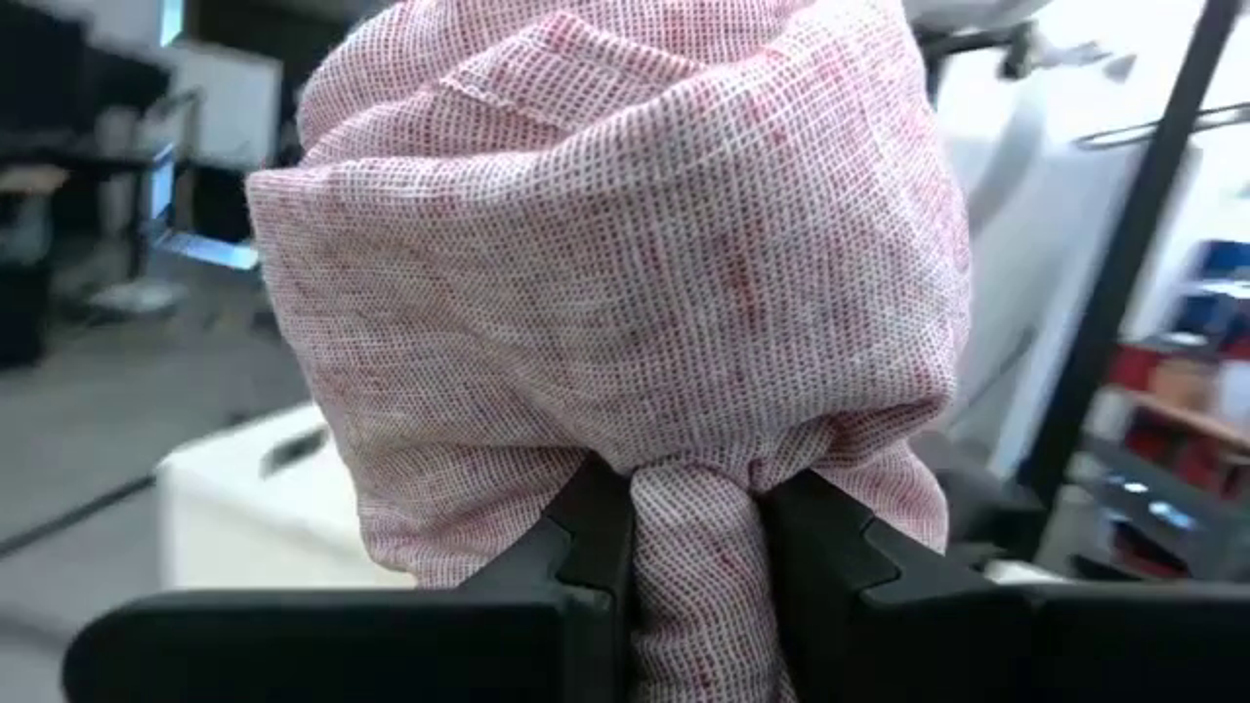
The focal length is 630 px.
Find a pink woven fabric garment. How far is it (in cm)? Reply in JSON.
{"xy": [625, 276], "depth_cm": 7.5}
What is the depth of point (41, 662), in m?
1.479
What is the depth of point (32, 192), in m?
2.829
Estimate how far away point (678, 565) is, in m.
0.076
